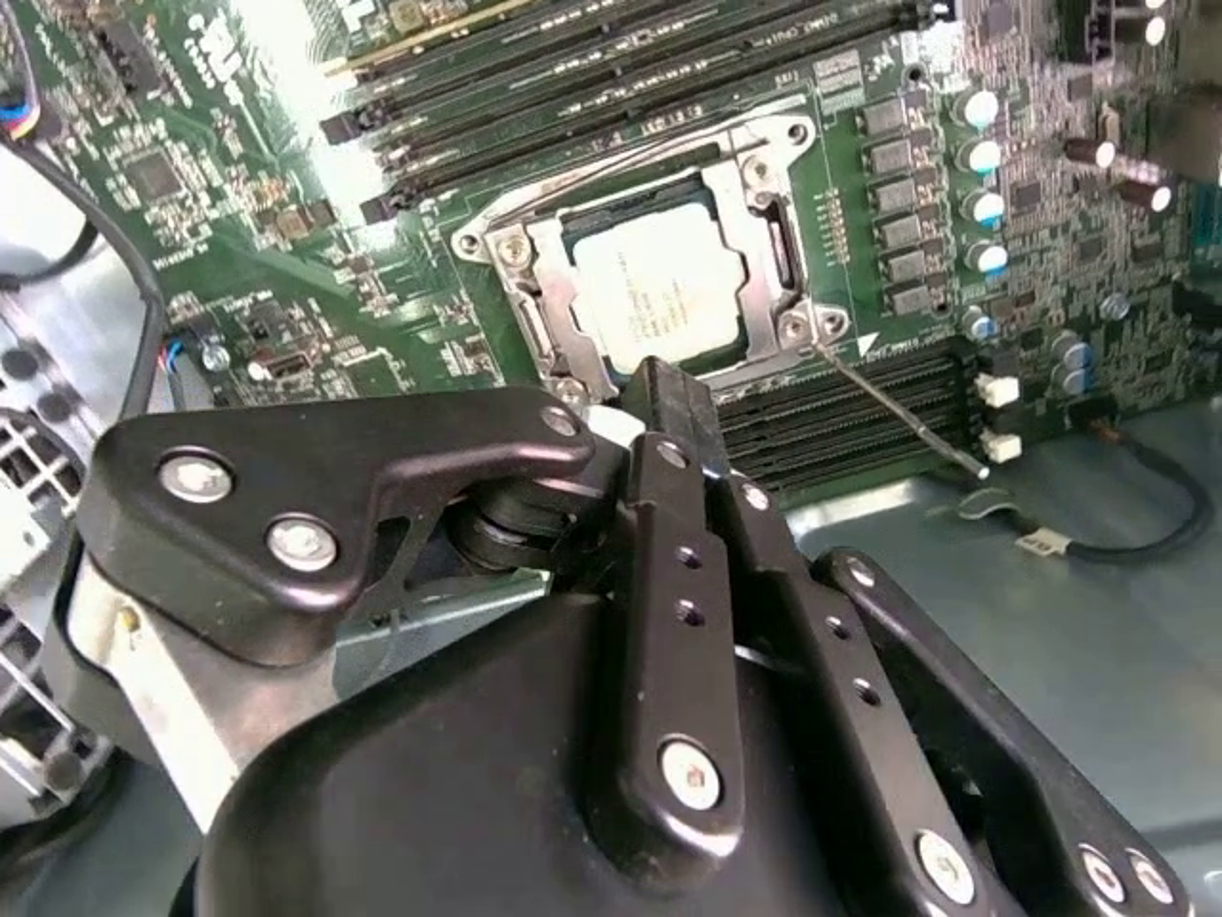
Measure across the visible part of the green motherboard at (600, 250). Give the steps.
Actual size ≈ 30.1 cm
Edges: (144, 250), (1192, 250)
Size in the image = 1192 - 144 = 1048 px
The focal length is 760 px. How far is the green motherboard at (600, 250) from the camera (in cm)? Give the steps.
Distance = focal length * actual size / size in the image = 760 * 30.1 / 1048 = 21.8 cm
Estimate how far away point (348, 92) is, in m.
0.19
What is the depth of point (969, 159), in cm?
19.6
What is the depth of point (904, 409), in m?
0.23
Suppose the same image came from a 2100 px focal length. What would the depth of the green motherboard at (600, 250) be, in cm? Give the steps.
Distance = focal length * actual size / size in the image = 2100 * 30.1 / 1048 = 60.3 cm
